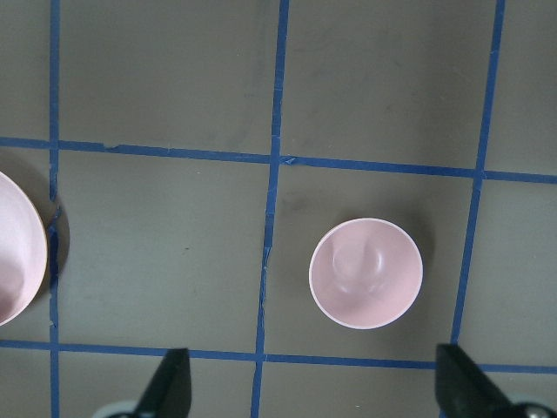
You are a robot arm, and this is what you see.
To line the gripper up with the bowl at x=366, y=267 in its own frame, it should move 0.087 meters right and 0.042 meters down.
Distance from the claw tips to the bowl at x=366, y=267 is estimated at 0.326 meters.
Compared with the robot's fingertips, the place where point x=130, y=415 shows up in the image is lower.
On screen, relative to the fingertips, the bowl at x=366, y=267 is higher.
